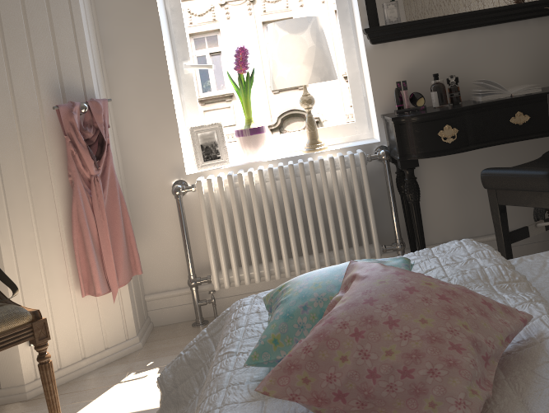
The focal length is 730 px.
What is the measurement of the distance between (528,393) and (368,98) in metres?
2.67

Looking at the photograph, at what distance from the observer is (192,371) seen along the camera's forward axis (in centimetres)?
195

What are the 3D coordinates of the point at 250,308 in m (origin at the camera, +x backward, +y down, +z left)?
(-1.87, 0.25, 0.06)

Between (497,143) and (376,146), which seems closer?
(497,143)

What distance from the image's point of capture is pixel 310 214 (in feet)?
11.1

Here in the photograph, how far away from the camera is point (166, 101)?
11.4ft

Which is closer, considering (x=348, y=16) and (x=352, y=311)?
(x=352, y=311)

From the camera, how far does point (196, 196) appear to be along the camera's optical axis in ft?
11.6

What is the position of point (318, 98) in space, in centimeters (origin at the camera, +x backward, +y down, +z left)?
(-372, -55, -22)

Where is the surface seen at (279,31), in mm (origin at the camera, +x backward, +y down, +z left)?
(-3389, -827, -21)

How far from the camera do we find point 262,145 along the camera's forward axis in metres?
3.56

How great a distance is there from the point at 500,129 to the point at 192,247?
5.09 feet

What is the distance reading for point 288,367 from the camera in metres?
1.23

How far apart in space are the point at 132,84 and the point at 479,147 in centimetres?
164

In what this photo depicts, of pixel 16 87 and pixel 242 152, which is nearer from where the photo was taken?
pixel 16 87

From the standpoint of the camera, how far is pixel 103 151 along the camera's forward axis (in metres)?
3.17

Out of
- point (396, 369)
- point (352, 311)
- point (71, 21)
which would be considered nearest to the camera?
point (396, 369)

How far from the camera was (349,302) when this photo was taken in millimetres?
1267

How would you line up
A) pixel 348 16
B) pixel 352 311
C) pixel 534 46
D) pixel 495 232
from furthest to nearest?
pixel 348 16 > pixel 534 46 > pixel 495 232 > pixel 352 311

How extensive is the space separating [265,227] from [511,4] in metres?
1.61

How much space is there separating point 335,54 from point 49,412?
2115 mm

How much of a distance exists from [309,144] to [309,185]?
199mm

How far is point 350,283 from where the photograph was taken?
4.59 ft
